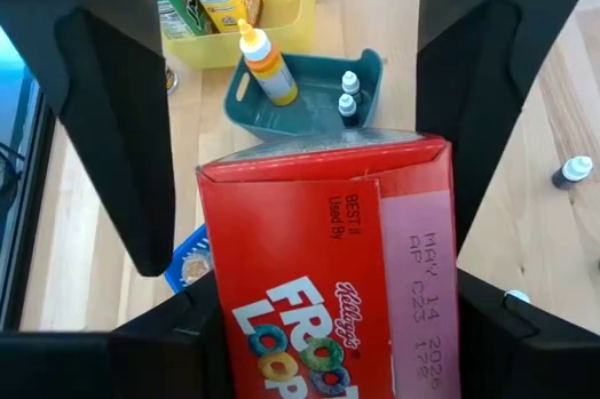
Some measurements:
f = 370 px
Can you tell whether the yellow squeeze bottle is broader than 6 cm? no
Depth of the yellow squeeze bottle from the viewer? 36.9 cm
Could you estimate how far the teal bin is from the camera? 43.8 cm
